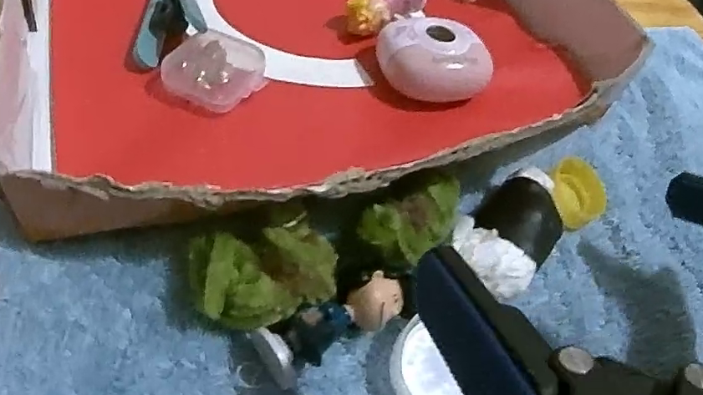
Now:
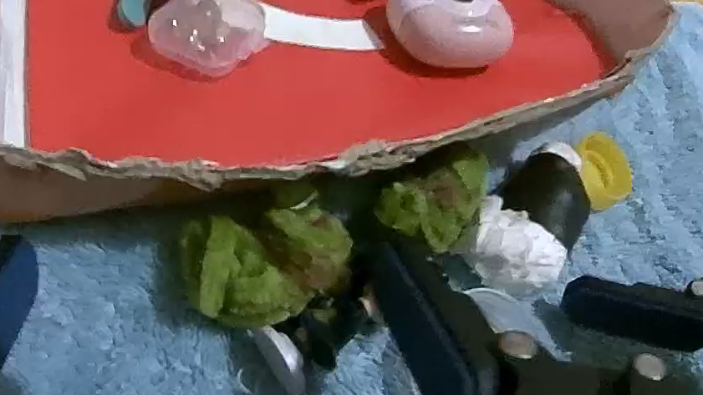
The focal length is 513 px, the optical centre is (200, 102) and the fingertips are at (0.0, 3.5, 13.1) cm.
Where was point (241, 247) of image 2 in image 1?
[239, 259]
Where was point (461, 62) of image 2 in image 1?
[443, 96]
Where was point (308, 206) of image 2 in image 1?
[298, 224]
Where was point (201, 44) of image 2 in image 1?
[207, 84]
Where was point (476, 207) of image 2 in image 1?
[450, 226]
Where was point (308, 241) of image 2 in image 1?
[297, 254]
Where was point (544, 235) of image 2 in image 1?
[513, 250]
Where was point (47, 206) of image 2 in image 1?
[72, 225]
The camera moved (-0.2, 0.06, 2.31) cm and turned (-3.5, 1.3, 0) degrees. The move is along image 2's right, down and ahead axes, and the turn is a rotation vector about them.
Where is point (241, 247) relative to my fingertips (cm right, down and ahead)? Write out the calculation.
Match in image 1: (239, 259)
Lens distortion: small
Without the rotation = (239, 259) rotated by (3.5, -1.3, 0) degrees = (227, 225)
Parallax in y = 225 - 247 = -22 px
Pixels from centre = 225 - 102 = 123 px
Depth = (focal length × move down - pixels from centre × move ahead) / parallax = (513 × 0.06 - 123 × 2.31) / (-22) = (30.78 - 284.13) / (-22) = -253.35 / (-22) = 11.5 cm
Right of the camera ≈ 0.9 cm
Down from the camera ≈ 3.4 cm
Offset = (right, down, depth) - fingertips = (0.9, 3.4, 11.5) - (0.0, 3.5, 13.1) = (0.9, -0.1, -1.6) cm
Would closing now pinch that exact spot? yes
